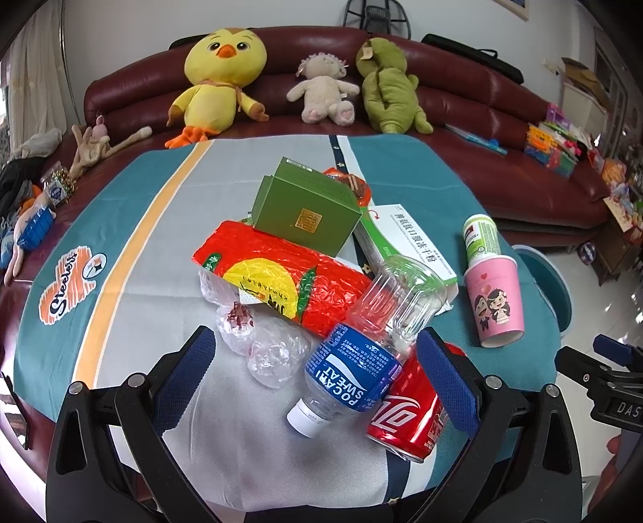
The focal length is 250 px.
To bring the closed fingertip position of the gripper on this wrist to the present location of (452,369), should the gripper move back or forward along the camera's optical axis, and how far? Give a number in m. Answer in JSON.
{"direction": "back", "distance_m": 0.057}

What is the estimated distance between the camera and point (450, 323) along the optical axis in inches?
9.51

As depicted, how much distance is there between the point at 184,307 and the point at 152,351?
64mm

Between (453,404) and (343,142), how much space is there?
596 mm

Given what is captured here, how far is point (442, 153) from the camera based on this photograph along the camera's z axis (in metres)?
0.71

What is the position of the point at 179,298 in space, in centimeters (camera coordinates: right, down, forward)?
(-15.8, 4.3, 25.7)

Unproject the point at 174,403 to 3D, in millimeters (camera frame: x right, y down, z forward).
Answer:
(-49, 49, 66)

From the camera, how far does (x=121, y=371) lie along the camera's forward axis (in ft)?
0.62

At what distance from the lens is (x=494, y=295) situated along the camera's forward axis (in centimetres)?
20.4

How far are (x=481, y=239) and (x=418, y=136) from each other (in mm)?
717

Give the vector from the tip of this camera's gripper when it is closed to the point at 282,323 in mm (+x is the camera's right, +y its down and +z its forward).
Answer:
(-29, 20, 83)

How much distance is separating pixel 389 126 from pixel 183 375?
924 mm

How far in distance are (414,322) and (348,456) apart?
12.7 cm

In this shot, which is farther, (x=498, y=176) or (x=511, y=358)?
(x=498, y=176)

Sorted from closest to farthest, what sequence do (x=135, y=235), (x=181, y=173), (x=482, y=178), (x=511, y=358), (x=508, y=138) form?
(x=511, y=358), (x=135, y=235), (x=181, y=173), (x=482, y=178), (x=508, y=138)

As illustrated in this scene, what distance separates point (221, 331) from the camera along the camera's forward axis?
0.656 feet

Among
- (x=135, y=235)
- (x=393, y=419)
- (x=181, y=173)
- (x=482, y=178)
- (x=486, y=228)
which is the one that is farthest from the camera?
(x=482, y=178)

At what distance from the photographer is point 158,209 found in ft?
1.24

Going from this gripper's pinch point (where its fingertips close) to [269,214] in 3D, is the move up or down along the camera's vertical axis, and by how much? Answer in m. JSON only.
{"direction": "up", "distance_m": 0.082}

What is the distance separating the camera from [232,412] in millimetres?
180

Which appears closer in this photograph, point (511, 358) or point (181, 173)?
point (511, 358)

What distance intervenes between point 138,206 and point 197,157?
201 mm

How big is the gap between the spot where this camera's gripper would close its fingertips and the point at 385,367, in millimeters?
68

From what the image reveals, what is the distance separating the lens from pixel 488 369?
0.656ft

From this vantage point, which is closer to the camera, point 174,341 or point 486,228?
point 174,341

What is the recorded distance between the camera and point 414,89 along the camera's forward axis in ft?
2.57

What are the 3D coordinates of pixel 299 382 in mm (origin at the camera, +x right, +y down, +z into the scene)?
(-14, 108, 203)
